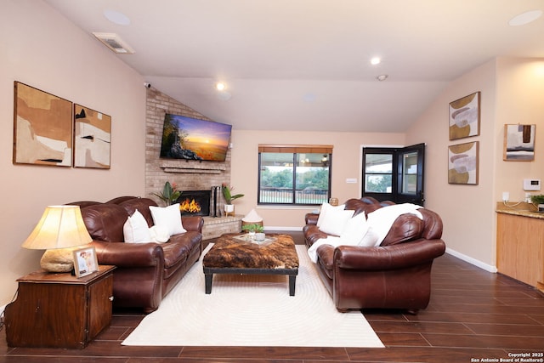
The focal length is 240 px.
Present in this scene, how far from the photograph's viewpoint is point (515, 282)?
3172mm

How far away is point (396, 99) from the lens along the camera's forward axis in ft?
16.2

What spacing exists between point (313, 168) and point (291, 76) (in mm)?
2615

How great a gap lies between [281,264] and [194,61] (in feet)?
10.5

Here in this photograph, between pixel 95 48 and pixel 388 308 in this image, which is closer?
pixel 388 308

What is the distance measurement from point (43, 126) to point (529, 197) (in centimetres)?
618

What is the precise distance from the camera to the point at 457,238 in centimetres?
421

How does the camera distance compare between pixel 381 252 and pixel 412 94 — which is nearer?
pixel 381 252

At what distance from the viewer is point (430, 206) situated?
4969 mm

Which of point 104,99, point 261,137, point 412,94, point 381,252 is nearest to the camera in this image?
point 381,252

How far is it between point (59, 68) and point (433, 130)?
6010mm

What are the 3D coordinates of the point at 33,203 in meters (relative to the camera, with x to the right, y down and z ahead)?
(-2.37, 0.22, 2.42)

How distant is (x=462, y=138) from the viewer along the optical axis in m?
4.05

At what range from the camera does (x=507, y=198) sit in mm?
3537

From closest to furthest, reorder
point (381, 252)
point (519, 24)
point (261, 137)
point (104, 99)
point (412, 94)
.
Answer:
1. point (381, 252)
2. point (519, 24)
3. point (104, 99)
4. point (412, 94)
5. point (261, 137)

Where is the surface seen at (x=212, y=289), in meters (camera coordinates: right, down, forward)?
(-0.68, 1.23, 2.78)

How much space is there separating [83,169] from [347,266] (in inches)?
130

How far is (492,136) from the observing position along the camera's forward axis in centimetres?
357

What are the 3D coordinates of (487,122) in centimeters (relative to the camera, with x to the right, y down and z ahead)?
(323, -88, 365)

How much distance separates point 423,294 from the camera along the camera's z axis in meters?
2.30

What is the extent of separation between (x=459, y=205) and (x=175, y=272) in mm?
4565

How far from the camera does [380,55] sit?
11.2 ft

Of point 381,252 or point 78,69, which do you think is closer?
point 381,252
